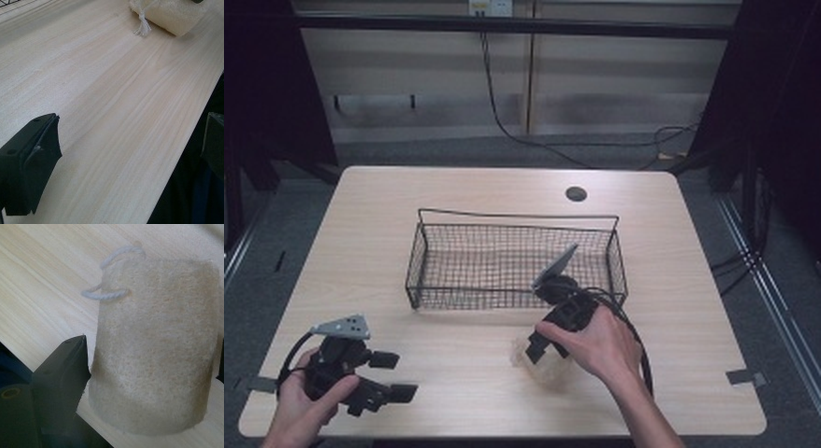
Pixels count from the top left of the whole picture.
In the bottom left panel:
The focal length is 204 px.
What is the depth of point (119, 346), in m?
0.071
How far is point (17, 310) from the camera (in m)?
0.187
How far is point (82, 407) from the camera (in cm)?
18.6
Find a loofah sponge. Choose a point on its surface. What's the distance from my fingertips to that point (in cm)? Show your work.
Where the fingertips would meet: pixel (152, 347), depth ≈ 11.2 cm
Loofah sponge: pixel (155, 350), depth ≈ 6.8 cm
Ahead = object depth − fingertip depth = 6.8 − 11.2 = -4.4 cm
Right of the fingertips ≈ -0.2 cm
Down from the fingertips ≈ -0.2 cm
Straight-line distance = √(ahead² + right² + down²) = √((-4.4)² + (-0.2)² + (-0.2)²) = 4.4 cm
